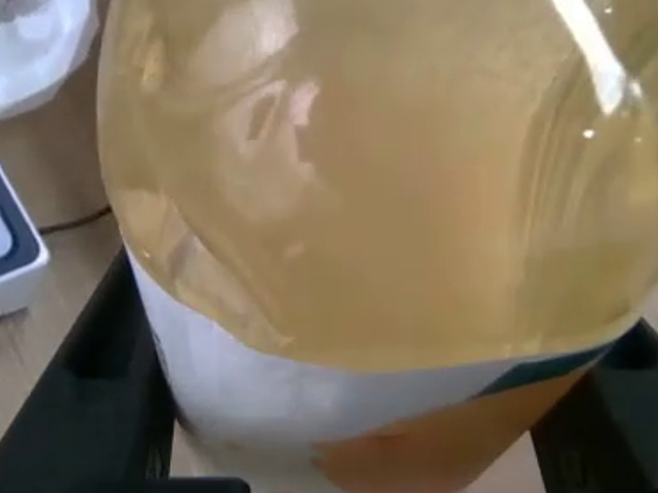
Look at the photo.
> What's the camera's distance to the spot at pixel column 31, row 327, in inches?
15 in.
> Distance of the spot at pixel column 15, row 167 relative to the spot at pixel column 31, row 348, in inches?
6 in.
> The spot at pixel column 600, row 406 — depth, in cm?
8 cm.
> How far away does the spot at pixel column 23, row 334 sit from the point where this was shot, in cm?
37 cm.
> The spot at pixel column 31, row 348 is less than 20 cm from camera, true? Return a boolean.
False
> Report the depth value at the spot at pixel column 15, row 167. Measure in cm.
42 cm.
